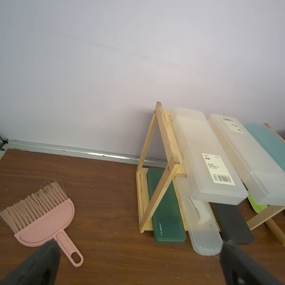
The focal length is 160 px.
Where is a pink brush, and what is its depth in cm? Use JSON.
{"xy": [46, 222], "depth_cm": 35.1}
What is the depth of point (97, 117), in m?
0.479
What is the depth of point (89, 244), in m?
0.348
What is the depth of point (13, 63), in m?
0.373
